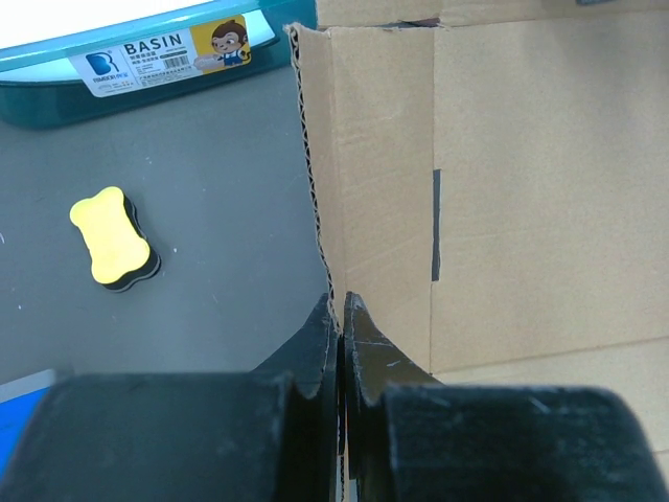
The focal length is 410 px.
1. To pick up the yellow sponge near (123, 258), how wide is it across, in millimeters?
Maybe 34 mm.
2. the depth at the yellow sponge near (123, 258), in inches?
It's 10.3 in away.
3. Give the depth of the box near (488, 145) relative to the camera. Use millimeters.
Depth: 189 mm.
